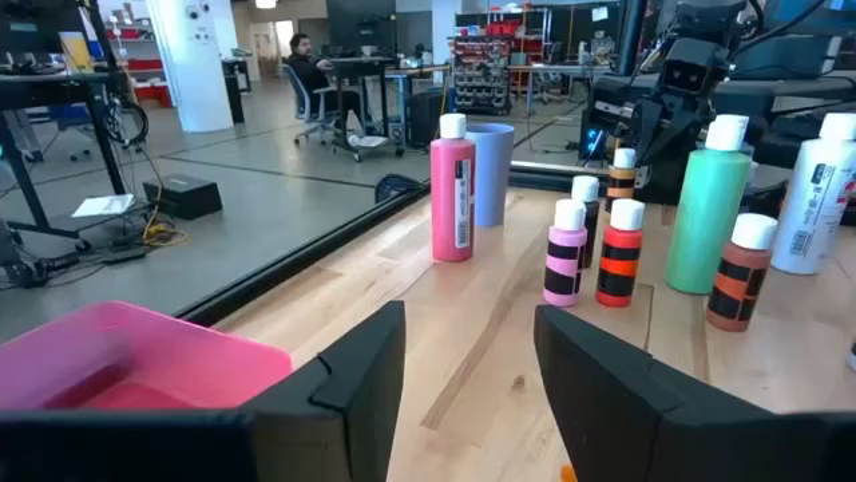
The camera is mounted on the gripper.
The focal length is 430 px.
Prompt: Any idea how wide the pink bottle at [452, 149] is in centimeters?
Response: 4.5 cm.

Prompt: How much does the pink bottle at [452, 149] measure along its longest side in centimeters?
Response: 15.2 cm.

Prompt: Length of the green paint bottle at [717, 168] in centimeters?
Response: 16.5 cm.

